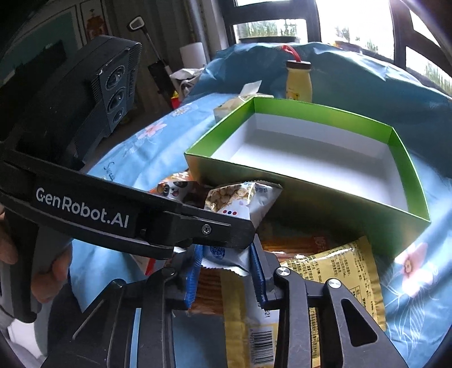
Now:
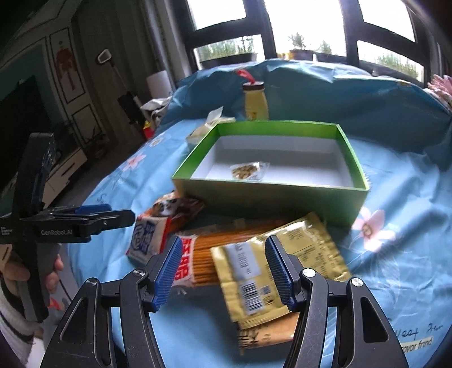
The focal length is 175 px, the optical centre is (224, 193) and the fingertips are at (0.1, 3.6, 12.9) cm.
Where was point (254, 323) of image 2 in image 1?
out of view
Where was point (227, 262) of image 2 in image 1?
[239, 294]
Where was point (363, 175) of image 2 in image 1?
[425, 200]
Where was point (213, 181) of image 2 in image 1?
[241, 167]
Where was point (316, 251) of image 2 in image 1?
[361, 295]
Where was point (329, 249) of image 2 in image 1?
[373, 293]
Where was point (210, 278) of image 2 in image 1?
[214, 307]
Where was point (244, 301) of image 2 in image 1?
[251, 351]
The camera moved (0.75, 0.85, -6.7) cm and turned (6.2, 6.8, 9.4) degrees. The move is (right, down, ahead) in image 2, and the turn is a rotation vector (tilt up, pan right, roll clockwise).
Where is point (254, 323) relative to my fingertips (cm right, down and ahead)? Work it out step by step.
Match in image 1: out of view, so can't triangulate
Depth by eye ≈ 12.1 cm
Right of the camera ≈ 2.6 cm
Down from the camera ≈ 11.4 cm
From the fingertips = (right, down, depth) - fingertips = (2.6, 11.4, 12.1) - (0.1, 3.6, 12.9) = (2.5, 7.8, -0.8) cm
Between the fingers? no
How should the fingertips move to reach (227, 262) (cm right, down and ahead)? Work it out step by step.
Match in image 1: (239, 294)
Lens distortion: too large to triangulate
Depth by eye ≈ 16.5 cm
Right of the camera ≈ 0.3 cm
Down from the camera ≈ 6.8 cm
From the fingertips = (right, down, depth) - fingertips = (0.3, 6.8, 16.5) - (0.1, 3.6, 12.9) = (0.2, 3.2, 3.6) cm
Between the fingers? no
